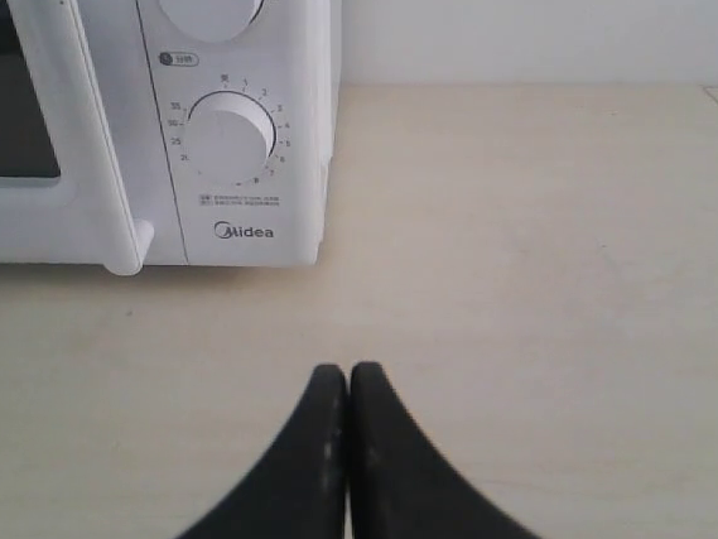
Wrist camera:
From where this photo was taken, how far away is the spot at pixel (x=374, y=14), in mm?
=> 604 mm
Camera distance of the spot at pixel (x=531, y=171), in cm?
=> 51.5 cm
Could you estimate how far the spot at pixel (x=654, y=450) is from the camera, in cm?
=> 31.0 cm
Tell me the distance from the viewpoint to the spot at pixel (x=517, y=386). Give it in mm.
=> 339 mm
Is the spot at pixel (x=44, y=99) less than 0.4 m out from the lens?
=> Yep
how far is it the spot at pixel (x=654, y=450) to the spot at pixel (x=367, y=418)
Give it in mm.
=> 266 mm
